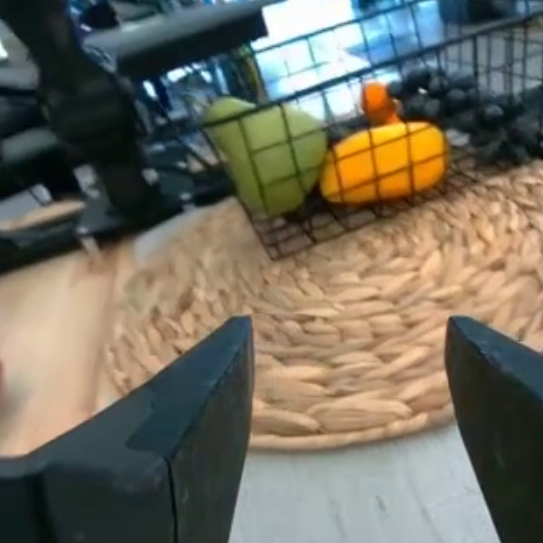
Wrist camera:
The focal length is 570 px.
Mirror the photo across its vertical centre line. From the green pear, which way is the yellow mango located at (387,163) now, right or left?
left
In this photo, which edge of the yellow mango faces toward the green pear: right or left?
left
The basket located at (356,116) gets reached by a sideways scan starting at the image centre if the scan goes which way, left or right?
right
